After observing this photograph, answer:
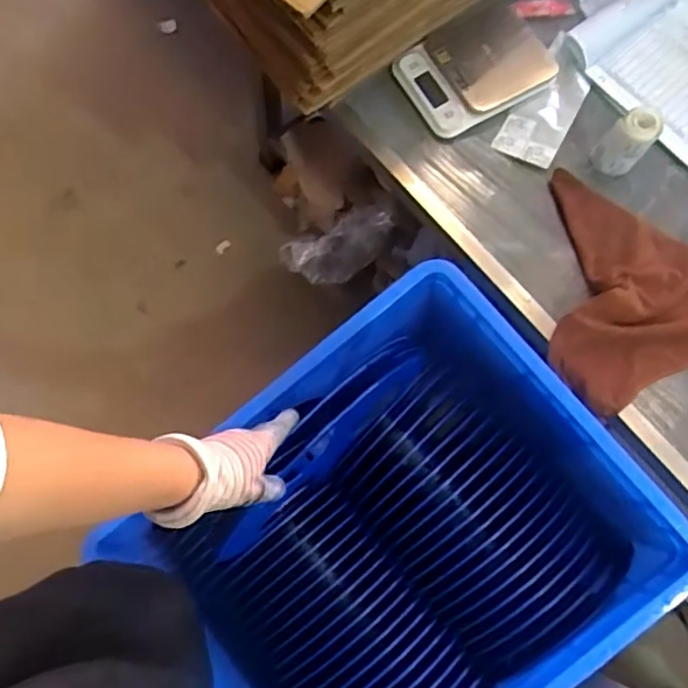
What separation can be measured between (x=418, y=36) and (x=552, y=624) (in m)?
0.788

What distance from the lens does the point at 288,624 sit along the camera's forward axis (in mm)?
836

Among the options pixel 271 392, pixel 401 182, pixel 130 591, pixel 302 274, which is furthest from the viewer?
pixel 302 274

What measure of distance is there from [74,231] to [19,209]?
13.7 centimetres

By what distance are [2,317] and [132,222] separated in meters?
0.369

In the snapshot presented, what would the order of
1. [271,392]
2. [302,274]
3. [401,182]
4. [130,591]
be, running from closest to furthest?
[130,591] < [271,392] < [401,182] < [302,274]

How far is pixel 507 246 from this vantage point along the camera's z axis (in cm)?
87.7

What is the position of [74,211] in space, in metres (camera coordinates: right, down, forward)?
(-0.575, -0.282, 1.374)

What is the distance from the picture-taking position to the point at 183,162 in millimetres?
1371

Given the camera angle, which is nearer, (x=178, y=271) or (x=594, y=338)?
(x=594, y=338)

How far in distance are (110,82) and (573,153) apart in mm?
962

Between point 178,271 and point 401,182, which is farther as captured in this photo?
point 178,271

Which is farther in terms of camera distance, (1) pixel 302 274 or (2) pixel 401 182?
(1) pixel 302 274

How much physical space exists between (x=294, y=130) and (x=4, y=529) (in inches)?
37.92

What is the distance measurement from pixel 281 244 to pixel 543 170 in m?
0.580

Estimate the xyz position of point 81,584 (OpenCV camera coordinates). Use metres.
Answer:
(-0.238, 0.218, 0.574)

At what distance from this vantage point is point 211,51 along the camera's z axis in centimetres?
138.4

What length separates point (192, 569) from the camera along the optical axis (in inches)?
34.91

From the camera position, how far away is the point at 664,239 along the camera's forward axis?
847 millimetres

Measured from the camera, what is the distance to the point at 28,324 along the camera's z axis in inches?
55.17

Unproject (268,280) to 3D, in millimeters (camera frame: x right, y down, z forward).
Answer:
(-151, -127, 1304)

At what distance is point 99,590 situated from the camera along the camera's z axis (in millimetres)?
587

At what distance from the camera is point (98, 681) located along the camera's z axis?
42.5 centimetres
